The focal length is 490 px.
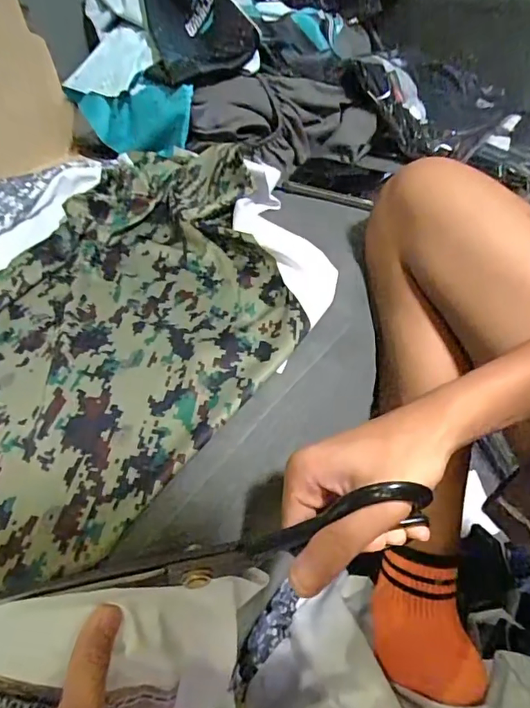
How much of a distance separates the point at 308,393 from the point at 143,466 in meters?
0.138

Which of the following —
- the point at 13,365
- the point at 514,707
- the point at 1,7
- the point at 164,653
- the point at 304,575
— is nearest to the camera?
the point at 304,575

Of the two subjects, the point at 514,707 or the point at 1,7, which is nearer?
the point at 514,707

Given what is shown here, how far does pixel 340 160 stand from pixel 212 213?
200 mm

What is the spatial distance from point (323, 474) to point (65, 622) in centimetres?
15.4

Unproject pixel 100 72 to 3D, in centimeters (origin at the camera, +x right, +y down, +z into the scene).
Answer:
(-21.0, -36.0, 62.8)

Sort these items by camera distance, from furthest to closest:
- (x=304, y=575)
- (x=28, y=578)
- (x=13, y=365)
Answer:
(x=13, y=365) → (x=28, y=578) → (x=304, y=575)

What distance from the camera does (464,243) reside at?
1.311ft

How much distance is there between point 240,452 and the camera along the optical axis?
1.101 ft

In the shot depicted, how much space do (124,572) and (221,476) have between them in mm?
86

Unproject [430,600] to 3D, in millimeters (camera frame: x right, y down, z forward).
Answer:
(150, 222, 444)

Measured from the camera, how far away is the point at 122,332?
39.8 centimetres

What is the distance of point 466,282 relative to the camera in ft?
1.352

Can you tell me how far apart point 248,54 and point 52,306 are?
376mm

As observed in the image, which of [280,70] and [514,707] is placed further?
[280,70]

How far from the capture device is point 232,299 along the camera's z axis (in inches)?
16.71

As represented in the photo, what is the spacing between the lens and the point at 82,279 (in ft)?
1.445

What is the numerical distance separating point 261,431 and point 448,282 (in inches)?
8.14

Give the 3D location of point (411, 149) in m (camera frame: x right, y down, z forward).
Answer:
(0.175, -0.245, 0.589)

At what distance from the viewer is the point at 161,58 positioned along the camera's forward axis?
0.568 m

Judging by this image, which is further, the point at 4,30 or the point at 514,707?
the point at 4,30

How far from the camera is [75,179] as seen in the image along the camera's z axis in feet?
1.813

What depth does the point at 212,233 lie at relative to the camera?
1.572ft
